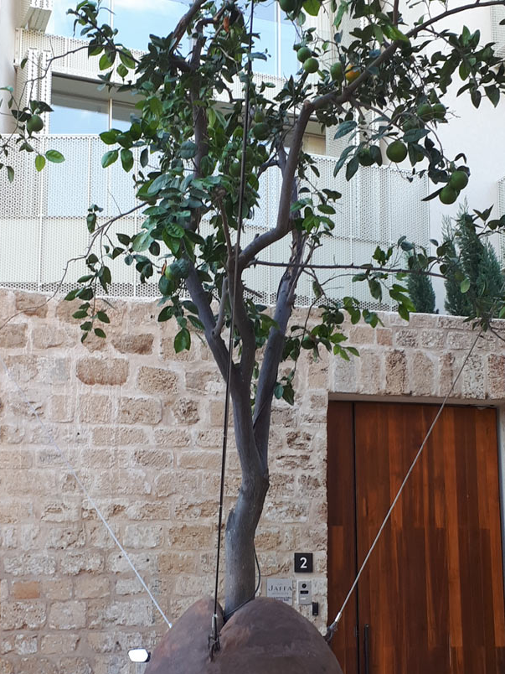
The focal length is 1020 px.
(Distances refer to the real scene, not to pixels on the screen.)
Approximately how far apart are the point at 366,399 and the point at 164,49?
11.8ft

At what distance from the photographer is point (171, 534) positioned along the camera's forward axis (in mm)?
5974

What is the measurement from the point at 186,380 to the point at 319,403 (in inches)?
33.5

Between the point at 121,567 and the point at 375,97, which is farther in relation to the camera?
the point at 121,567

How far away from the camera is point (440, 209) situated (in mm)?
12335

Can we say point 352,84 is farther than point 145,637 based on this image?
No

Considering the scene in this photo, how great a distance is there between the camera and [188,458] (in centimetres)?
610

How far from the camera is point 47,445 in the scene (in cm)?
596

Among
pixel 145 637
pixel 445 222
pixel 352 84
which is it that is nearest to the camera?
pixel 352 84

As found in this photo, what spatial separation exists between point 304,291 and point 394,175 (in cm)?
343

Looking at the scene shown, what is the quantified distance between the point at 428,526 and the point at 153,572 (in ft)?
6.25

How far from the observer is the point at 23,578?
5751mm

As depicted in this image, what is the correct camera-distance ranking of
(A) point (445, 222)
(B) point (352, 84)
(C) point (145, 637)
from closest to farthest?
(B) point (352, 84) < (C) point (145, 637) < (A) point (445, 222)

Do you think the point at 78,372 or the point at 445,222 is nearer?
the point at 78,372

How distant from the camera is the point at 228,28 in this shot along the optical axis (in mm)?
3655

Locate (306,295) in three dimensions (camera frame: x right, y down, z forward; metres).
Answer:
(0.43, -0.33, 8.29)

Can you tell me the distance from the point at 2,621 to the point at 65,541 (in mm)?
558

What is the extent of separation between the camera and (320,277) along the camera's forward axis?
8948 mm

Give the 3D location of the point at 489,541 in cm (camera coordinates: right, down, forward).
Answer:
(158, 136, 675)

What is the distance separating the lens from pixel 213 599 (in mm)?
2926

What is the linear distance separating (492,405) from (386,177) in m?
4.84

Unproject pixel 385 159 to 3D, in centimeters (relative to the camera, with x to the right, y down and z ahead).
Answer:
(154, -204, 1199)

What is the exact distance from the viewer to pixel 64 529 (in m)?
5.87
